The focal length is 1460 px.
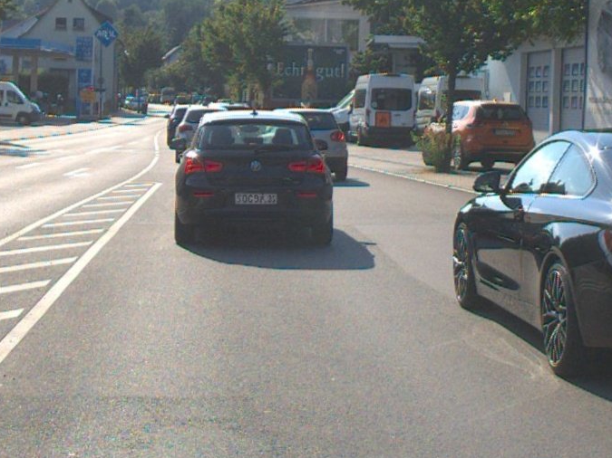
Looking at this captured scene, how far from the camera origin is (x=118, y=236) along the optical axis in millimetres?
17289

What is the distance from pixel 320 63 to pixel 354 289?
59761 mm

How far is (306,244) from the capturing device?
16.3 meters

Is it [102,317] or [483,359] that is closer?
[483,359]

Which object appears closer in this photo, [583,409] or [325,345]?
[583,409]

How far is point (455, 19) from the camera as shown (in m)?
33.6

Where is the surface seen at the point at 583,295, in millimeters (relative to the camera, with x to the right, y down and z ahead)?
(1544, 349, 8259)

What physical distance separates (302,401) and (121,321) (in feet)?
9.99

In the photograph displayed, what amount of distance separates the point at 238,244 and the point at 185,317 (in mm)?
5392

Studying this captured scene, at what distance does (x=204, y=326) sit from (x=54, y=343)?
119cm

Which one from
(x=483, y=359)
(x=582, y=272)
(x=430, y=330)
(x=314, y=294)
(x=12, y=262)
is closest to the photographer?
(x=582, y=272)

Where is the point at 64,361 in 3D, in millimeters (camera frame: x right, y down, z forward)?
(-1468, 770, 8975)

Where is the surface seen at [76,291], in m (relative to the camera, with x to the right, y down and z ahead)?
(-1.91, 0.49, 12.23)

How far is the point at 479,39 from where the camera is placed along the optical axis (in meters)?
34.3

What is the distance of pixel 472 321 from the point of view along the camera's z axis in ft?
35.1

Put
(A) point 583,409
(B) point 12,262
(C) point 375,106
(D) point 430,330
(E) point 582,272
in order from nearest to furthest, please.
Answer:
(A) point 583,409 → (E) point 582,272 → (D) point 430,330 → (B) point 12,262 → (C) point 375,106

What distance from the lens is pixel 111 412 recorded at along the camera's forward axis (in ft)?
24.6

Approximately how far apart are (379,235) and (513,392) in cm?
953

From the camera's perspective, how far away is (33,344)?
9.69m

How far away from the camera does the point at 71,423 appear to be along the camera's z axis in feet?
23.6

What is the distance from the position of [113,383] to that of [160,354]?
36.7 inches

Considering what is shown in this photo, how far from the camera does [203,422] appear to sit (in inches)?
294

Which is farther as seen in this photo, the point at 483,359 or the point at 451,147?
the point at 451,147
